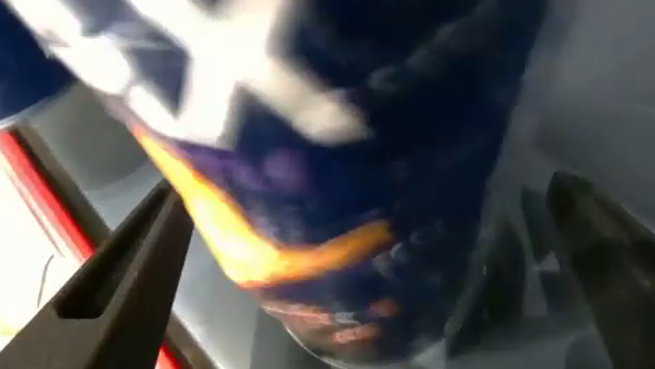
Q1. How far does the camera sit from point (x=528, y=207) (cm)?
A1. 17.1 cm

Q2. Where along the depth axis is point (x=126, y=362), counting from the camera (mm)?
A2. 79 mm

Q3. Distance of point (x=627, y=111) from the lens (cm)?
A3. 18.8 cm

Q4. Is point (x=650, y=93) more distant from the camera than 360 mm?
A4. no

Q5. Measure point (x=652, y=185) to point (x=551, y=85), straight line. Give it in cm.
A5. 5.9 cm

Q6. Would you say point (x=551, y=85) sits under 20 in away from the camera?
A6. yes

